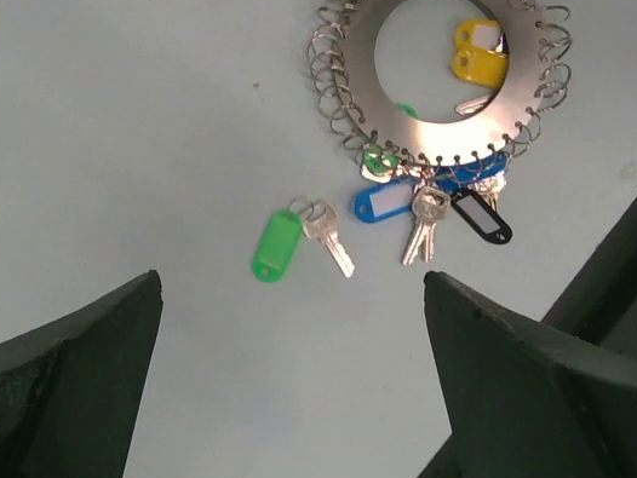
(1) does the black tag at <483, 222> sit further than 40 cm away from the lens
Solution: no
(2) The blue tag at <383, 202>: less than 20 cm from camera?
Solution: no
(3) i need the depth for the point at <95, 29>
(in cm)
Solution: 28.9
(4) What's the 3D distance the black tag at <483, 222> to the point at <39, 70>? (in cm)
Solution: 30.2
(5) Depth reading at the point at <458, 240>? (in cm)
Solution: 32.0
(6) What's the distance from my viewpoint to the point at <448, 433>? (in cm)
Solution: 32.8
